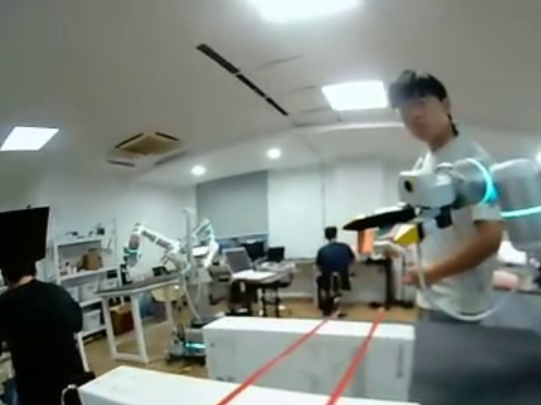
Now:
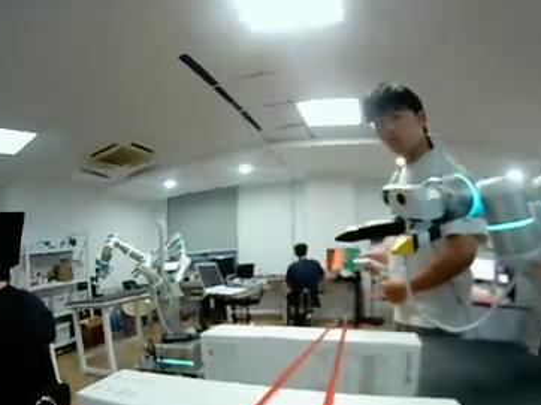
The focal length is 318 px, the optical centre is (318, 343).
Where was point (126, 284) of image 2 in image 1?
[156, 270]
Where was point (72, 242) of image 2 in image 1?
[100, 232]
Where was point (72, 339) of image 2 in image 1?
[102, 327]
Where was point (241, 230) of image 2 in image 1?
[271, 214]
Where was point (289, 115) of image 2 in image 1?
[315, 100]
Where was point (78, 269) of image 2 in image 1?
[107, 257]
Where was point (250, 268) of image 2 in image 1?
[280, 251]
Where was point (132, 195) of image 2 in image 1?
[160, 182]
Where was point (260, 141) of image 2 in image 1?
[287, 125]
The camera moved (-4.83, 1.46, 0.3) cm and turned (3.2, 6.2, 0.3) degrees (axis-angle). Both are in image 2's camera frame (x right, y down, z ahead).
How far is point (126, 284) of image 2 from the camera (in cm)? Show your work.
Match in image 1: (156, 270)
Lens distortion: too large to triangulate
Depth ≈ 487.0 cm
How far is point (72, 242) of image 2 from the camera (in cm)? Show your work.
Match in image 1: (100, 232)
Lens distortion: too large to triangulate
Depth ≈ 354.9 cm
